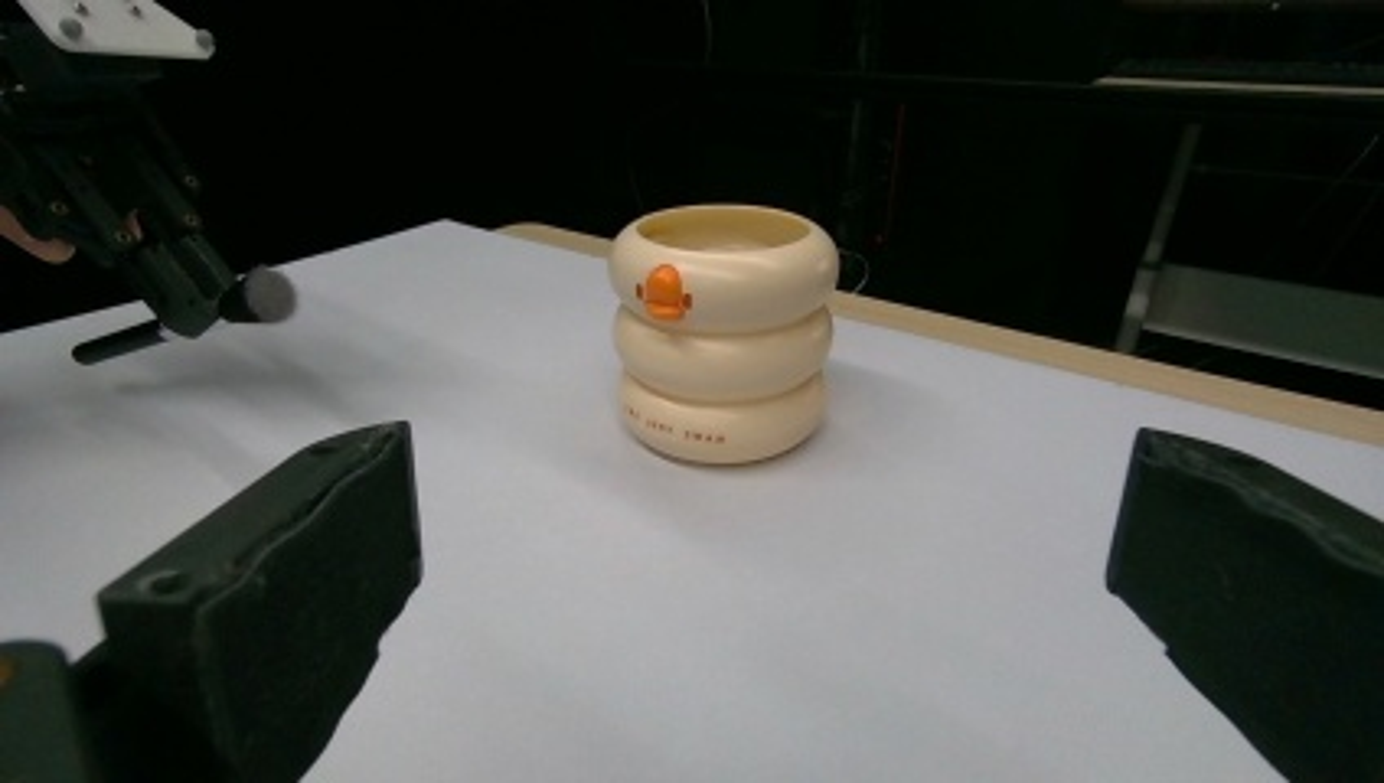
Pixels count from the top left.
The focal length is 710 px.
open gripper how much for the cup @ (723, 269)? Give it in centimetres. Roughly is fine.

Something like 9 centimetres.

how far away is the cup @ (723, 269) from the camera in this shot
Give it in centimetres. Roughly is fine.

It's 28 centimetres away.

